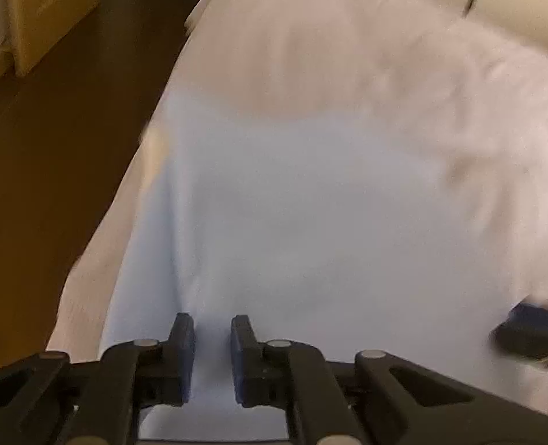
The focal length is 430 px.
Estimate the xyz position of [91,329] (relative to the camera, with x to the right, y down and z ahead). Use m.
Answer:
(-0.124, 0.074, 0.269)

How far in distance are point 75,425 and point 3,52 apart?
1811 mm

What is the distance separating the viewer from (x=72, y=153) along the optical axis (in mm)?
1258

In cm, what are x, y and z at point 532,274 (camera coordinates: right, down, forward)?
(28.4, 5.5, 40.5)

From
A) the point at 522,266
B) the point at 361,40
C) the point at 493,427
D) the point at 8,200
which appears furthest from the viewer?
the point at 8,200

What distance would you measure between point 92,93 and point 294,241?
4.999 feet

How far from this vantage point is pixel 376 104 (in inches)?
20.64

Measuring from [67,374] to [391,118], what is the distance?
19.52 inches

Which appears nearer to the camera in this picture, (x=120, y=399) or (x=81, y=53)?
(x=120, y=399)

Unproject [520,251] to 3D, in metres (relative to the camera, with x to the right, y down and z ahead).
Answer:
(0.275, 0.032, 0.419)

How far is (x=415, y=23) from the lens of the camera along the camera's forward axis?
0.88 m

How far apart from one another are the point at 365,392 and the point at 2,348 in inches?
39.56

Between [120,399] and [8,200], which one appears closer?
[120,399]

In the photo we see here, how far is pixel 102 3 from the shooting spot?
2050 millimetres

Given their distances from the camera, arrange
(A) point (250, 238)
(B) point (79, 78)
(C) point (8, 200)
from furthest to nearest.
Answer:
1. (B) point (79, 78)
2. (C) point (8, 200)
3. (A) point (250, 238)

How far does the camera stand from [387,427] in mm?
73

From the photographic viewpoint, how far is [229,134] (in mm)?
272

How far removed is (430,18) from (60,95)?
1305 millimetres

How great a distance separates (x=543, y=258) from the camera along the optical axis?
0.42m

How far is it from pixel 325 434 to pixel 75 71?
182.4cm

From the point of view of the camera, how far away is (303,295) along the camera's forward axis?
0.695 feet

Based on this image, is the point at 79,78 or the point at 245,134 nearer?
the point at 245,134

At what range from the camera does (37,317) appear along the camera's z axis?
895 millimetres
